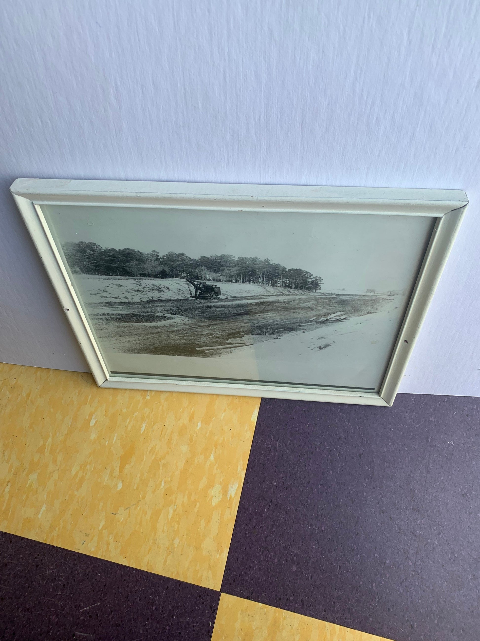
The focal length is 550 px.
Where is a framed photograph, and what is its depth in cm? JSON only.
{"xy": [244, 280], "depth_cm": 46.9}
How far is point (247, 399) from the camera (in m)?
0.576
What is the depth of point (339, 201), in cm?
40.8
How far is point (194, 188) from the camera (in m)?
0.419
